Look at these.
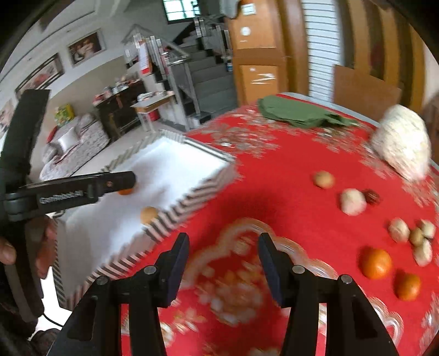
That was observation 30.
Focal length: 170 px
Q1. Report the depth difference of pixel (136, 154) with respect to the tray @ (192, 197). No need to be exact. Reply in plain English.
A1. 132 mm.

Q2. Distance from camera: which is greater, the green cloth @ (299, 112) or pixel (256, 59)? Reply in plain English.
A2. Pixel (256, 59), I'd say.

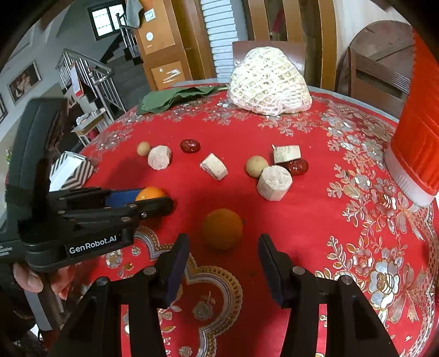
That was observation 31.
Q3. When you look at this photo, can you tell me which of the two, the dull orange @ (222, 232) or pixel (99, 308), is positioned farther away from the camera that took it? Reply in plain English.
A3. My answer is the dull orange @ (222, 232).

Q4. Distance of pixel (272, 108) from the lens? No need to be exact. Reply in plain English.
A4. Looks like 250 mm.

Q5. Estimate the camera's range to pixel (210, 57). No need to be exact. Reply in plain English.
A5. That's 766 mm.

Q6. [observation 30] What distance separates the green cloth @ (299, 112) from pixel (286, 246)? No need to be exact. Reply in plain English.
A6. 321 mm

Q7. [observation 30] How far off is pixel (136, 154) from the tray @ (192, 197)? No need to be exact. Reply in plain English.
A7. That's roughly 220 mm.

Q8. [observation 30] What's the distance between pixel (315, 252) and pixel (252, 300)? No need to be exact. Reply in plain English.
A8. roughly 84 mm

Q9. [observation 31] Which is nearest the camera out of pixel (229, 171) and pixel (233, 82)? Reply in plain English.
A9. Pretty sure it's pixel (229, 171).

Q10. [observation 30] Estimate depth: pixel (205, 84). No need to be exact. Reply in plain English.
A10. It's 2069 mm away.

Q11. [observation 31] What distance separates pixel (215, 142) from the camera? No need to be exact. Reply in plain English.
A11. That's 239 mm.

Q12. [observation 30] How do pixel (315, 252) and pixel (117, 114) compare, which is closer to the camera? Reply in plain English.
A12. I'd say pixel (315, 252).

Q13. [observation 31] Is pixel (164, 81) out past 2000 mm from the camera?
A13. Nope

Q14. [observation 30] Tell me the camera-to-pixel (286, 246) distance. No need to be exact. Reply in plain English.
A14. I'd estimate 168 mm.

